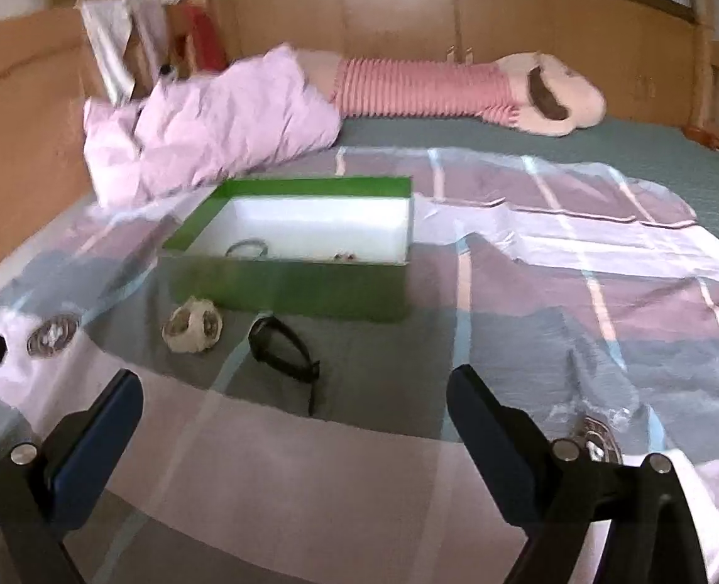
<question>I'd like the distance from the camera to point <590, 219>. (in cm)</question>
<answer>53.2 centimeters.</answer>
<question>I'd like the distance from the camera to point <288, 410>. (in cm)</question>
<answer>31.1 centimeters.</answer>
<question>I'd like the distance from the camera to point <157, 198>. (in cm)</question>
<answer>64.6 centimeters.</answer>
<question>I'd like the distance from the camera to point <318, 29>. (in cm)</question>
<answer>106.6 centimeters.</answer>
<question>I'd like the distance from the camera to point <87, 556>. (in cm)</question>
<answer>18.5 centimeters.</answer>
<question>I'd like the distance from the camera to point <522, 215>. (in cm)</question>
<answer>54.4 centimeters.</answer>
